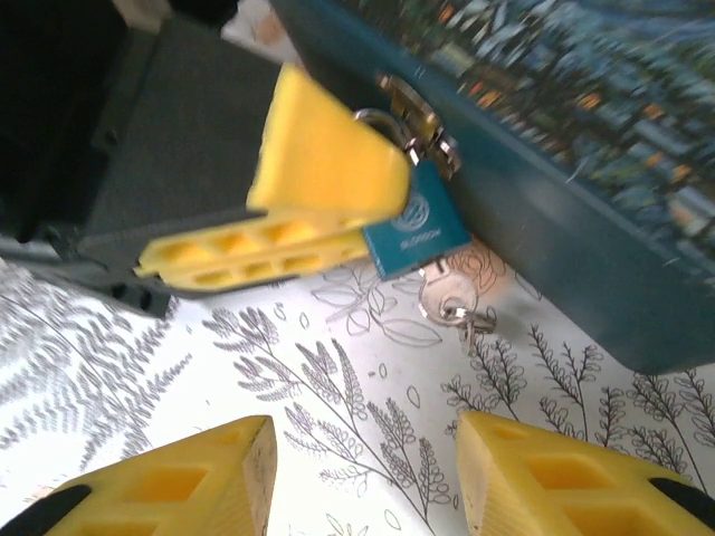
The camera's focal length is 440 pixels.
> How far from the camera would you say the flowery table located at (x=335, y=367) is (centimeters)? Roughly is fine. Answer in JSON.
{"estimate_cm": 15}
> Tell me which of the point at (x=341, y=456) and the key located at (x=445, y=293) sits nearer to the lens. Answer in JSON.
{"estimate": "key located at (x=445, y=293)"}
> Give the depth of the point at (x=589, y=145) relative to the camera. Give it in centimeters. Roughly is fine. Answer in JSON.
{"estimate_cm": 7}
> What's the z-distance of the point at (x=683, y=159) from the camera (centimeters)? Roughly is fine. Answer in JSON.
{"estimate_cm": 7}
